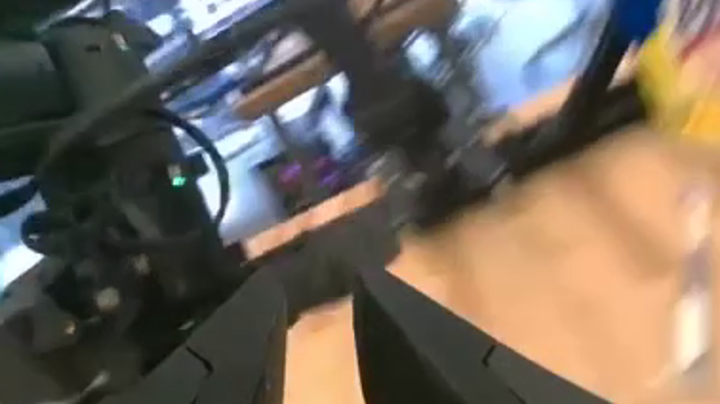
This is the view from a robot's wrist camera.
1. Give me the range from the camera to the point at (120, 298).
19.3 cm.
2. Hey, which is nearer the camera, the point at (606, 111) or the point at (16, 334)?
The point at (16, 334).
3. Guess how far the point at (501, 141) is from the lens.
68.5 cm.
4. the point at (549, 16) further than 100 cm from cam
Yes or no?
Yes.
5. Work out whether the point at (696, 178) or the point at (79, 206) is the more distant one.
The point at (696, 178).
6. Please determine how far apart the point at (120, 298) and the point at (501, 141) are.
55.0 cm.
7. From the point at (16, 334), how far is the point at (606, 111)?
58.3 cm.
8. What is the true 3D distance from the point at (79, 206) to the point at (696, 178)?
47.2 cm.
